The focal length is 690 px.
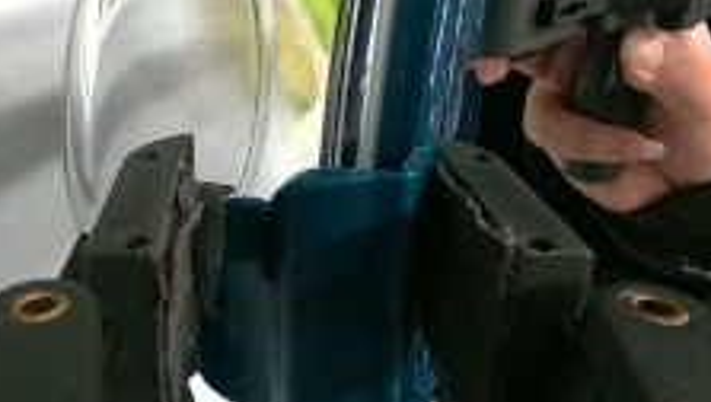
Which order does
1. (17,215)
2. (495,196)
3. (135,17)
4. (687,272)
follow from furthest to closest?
1. (687,272)
2. (17,215)
3. (135,17)
4. (495,196)

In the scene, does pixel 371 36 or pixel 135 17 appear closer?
pixel 371 36

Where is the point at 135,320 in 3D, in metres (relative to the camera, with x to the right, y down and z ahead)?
(-0.024, 0.013, 0.075)

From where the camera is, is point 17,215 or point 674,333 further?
point 17,215

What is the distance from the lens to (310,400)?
104mm

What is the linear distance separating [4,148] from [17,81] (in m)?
0.04

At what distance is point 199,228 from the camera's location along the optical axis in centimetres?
9.6

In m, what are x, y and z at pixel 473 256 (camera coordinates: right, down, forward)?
(0.013, 0.006, 0.084)

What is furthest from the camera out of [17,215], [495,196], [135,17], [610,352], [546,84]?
[546,84]

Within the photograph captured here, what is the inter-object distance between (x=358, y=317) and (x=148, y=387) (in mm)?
33

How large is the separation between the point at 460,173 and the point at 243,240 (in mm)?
33

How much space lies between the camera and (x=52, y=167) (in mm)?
266

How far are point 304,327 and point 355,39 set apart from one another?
4.2cm

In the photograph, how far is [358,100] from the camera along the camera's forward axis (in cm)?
10.2

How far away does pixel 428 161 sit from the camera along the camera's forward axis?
0.336 feet

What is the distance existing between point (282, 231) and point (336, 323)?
0.051 feet

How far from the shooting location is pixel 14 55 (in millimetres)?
278

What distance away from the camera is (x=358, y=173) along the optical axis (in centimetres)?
9.6

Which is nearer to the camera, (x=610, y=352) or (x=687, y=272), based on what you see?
(x=610, y=352)

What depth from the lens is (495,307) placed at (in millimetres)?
78

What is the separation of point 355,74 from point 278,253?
0.093 feet

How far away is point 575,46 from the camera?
284mm

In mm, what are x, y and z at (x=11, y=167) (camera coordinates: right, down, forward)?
(-133, -13, 251)
